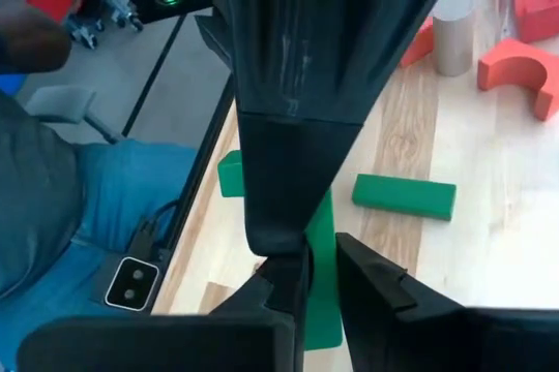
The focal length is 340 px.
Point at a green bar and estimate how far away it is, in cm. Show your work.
Position in the image: (411, 196)
Edges: (356, 186), (454, 203)
Size in pixels = √((454 - 356)² + (203 - 186)²) = 99 px
Physical size ≈ 7.3 cm
Depth = focal length · physical size / size in pixels = 340 · 7.3 / 99 = 25.1 cm
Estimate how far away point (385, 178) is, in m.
0.265
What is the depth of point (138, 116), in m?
1.907
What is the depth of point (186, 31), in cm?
211.1
